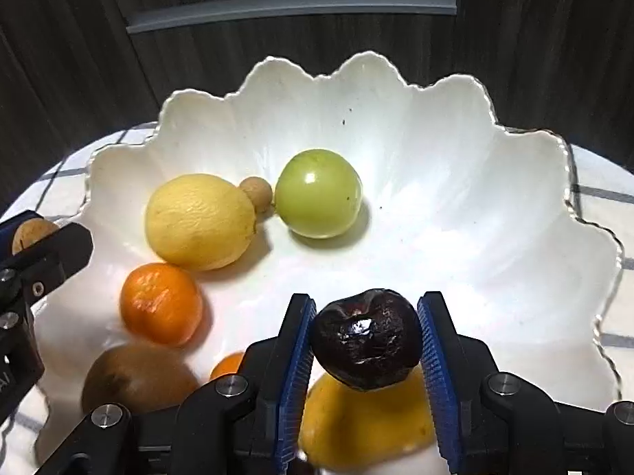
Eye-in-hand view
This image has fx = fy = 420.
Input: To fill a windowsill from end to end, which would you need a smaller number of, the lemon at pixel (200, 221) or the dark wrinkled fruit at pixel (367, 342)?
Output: The lemon.
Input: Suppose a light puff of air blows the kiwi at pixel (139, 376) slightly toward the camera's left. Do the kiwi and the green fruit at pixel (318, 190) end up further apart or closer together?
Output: Further apart.
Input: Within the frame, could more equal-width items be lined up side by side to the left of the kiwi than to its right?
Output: No.
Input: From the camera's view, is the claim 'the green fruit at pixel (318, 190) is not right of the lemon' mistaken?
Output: Yes.
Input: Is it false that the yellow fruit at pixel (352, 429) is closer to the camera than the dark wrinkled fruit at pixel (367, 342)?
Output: Yes.
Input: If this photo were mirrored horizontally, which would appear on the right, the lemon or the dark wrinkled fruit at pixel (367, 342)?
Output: The lemon.
